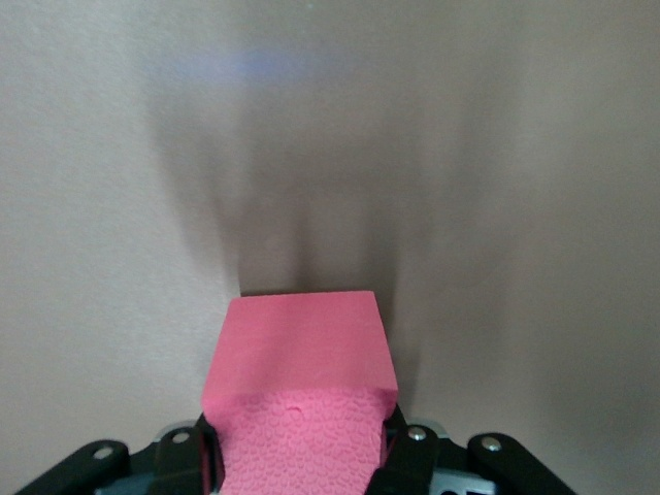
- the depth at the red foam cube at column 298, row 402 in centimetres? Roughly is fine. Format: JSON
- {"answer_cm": 12}
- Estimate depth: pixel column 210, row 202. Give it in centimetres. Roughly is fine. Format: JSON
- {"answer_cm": 16}
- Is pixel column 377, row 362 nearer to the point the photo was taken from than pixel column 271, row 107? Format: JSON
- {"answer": true}
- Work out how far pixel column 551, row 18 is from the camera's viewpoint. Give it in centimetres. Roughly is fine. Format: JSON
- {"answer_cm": 16}
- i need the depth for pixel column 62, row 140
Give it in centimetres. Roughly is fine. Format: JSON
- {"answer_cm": 15}
